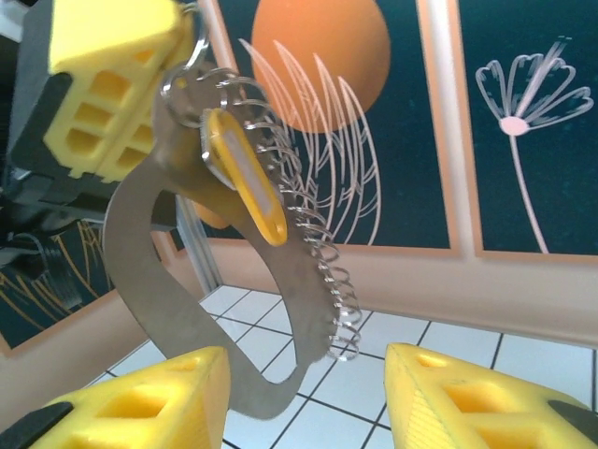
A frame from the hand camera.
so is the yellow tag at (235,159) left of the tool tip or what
yes
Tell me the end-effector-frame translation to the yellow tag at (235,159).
left 21 mm, then up 41 mm, then forward 41 mm
